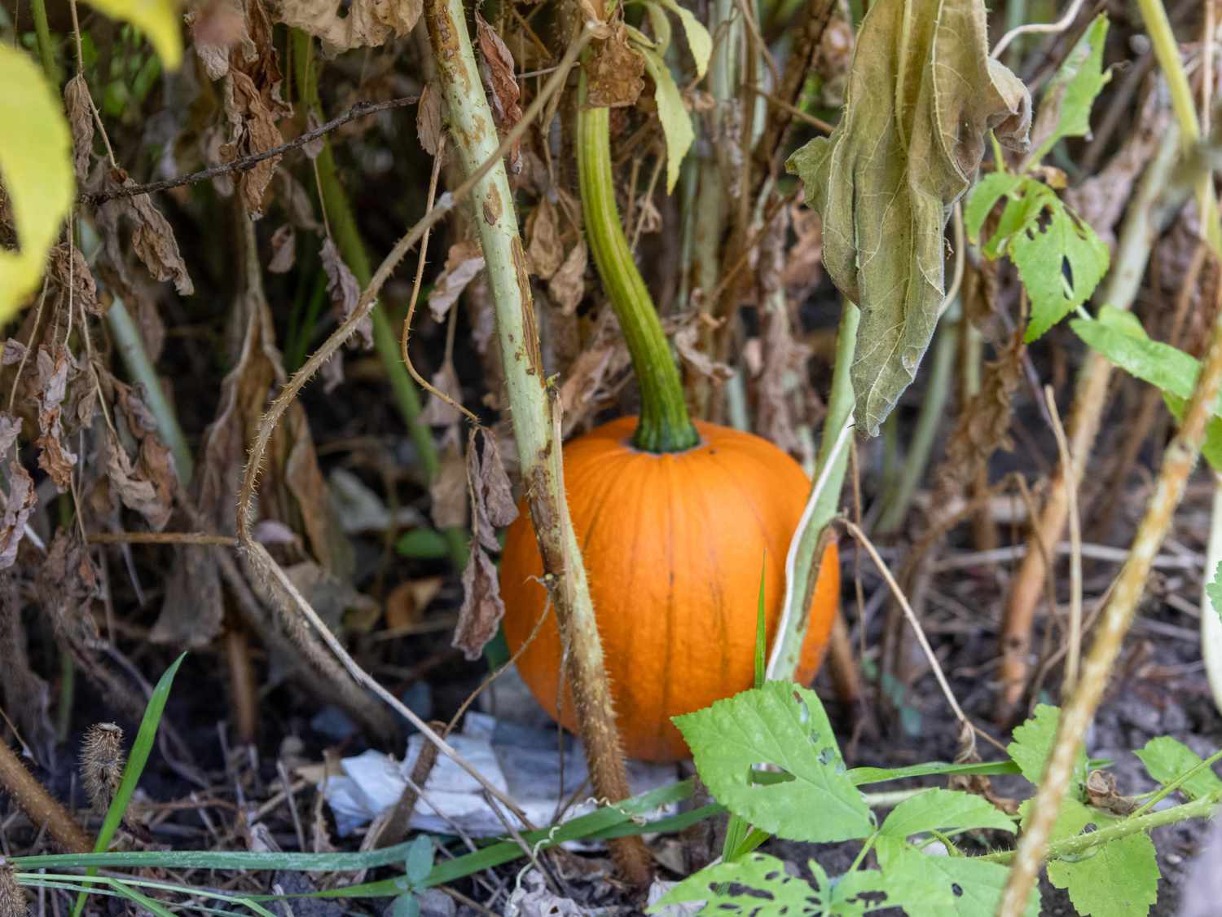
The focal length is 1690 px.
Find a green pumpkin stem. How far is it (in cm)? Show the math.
Position in the image: (628, 293)
Endpoints: (581, 81), (672, 451)
Apparent size = √((672 − 581)² + (451 − 81)²) = 381 px
Actual size ≈ 22.4 cm
Distance from the camera = focal length × actual size / apparent size = 1690 × 22.4 / 381 = 99.4 cm
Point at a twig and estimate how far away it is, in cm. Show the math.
Position in the image: (253, 156)
Endpoints: (80, 200), (419, 98)
Apparent size = √((419 − 80)² + (200 − 98)²) = 354 px
Actual size ≈ 18.7 cm
Distance from the camera = focal length × actual size / apparent size = 1690 × 18.7 / 354 = 89.3 cm
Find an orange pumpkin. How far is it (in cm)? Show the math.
Position in the image: (670, 574)
Endpoints: (567, 728), (762, 439)
Apparent size = √((762 − 567)² + (728 − 439)²) = 349 px
Actual size ≈ 21.2 cm
Distance from the camera = focal length × actual size / apparent size = 1690 × 21.2 / 349 = 102.7 cm
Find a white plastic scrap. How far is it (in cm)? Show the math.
Position in the image: (463, 794)
Endpoints: (322, 789), (676, 769)
Apparent size = √((676 − 322)² + (789 − 769)²) = 355 px
Actual size ≈ 22.7 cm
Distance from the camera = focal length × actual size / apparent size = 1690 × 22.7 / 355 = 108.1 cm
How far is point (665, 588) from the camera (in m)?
1.017
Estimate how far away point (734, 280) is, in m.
1.116
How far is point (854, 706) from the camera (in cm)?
118.8
